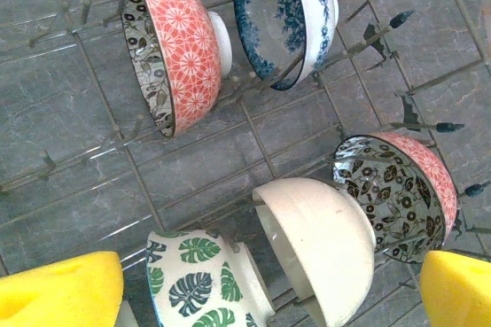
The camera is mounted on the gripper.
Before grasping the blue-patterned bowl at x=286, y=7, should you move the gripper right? yes
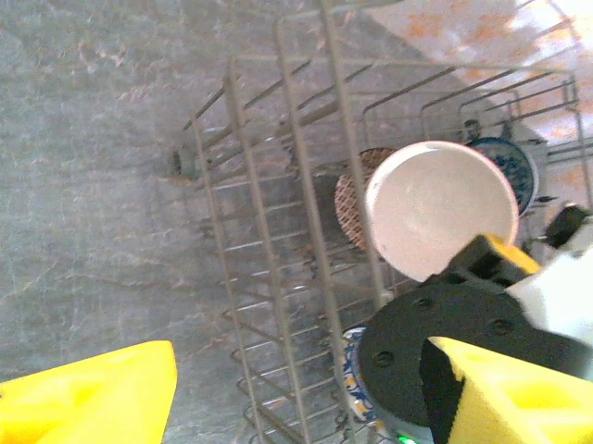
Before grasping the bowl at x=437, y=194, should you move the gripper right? yes
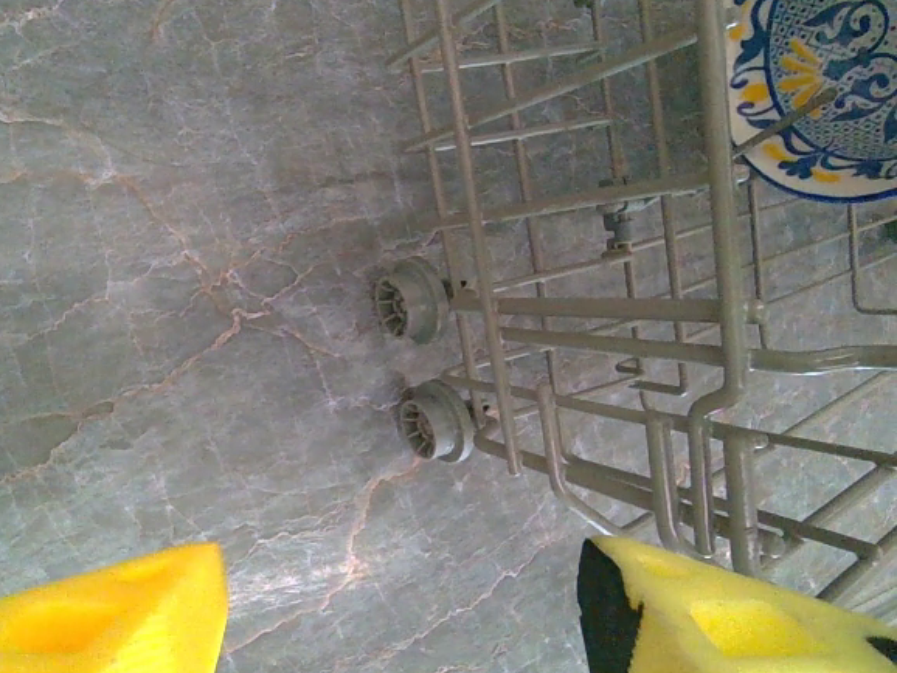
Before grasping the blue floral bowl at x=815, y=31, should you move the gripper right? yes
